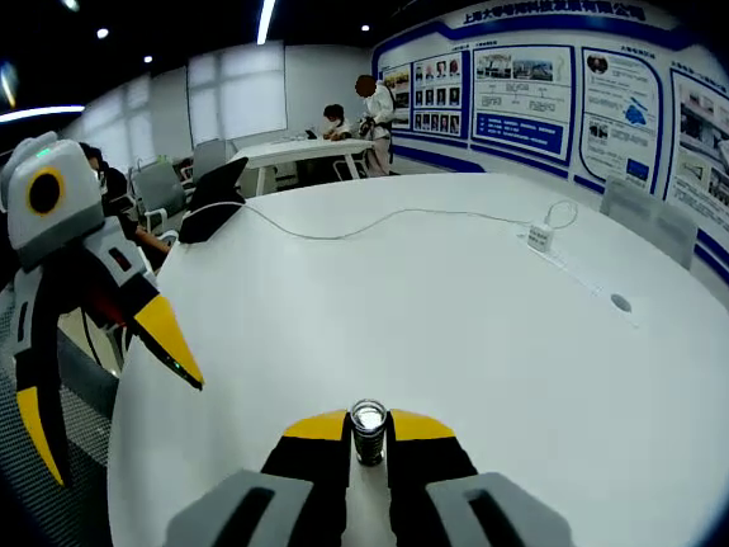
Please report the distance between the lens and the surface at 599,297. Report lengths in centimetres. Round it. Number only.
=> 26
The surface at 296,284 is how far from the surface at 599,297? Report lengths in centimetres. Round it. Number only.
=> 40
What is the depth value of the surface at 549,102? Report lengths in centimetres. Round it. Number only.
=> 144
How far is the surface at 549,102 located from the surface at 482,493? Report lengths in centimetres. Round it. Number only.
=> 250
